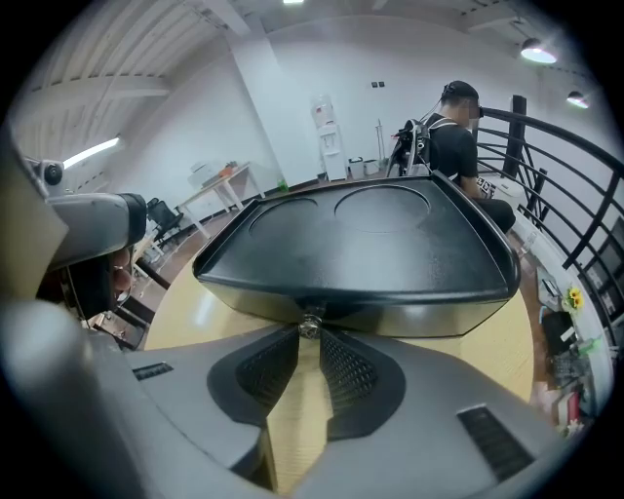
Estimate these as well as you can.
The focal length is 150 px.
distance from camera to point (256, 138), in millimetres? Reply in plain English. The z-distance from the camera to point (256, 138) is 2744 millimetres.
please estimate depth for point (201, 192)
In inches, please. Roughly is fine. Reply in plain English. Along the camera's viewing axis, point (201, 192) is 83 inches out.
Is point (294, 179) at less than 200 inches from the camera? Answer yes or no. yes
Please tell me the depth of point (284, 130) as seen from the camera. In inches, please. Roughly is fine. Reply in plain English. Point (284, 130) lies at roughly 98 inches from the camera.
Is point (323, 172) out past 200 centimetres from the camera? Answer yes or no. yes
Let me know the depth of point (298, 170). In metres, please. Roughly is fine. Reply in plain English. In this image, the depth of point (298, 170) is roughly 3.10 metres.
